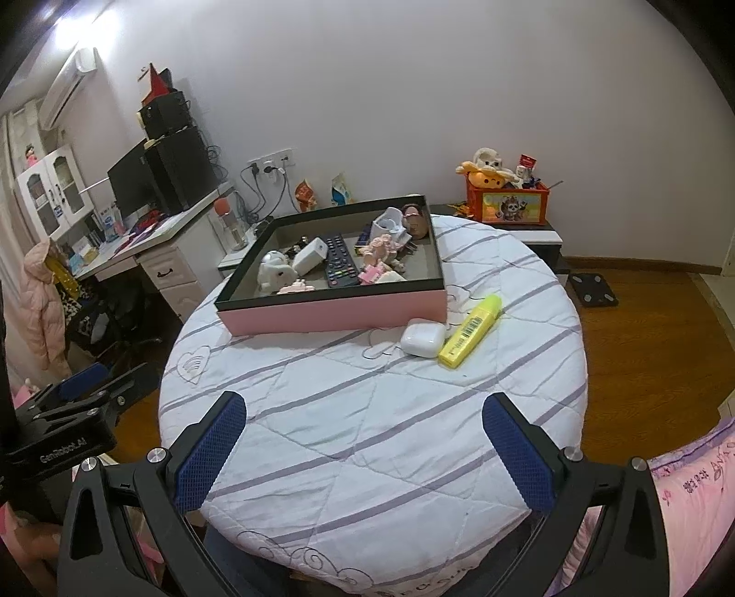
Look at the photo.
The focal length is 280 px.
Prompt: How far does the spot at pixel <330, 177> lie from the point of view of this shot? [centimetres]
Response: 120.9

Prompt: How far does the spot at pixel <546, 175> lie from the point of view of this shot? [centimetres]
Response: 100.2

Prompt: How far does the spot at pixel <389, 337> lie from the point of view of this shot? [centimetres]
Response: 30.5

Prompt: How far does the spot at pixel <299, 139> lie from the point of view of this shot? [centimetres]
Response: 108.7

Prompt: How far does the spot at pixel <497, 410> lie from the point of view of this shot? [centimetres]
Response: 9.6

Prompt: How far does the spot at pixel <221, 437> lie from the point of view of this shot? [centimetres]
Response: 8.5

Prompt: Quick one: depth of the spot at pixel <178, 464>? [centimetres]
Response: 6.0

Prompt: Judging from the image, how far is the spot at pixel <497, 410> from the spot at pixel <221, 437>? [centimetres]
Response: 10.3

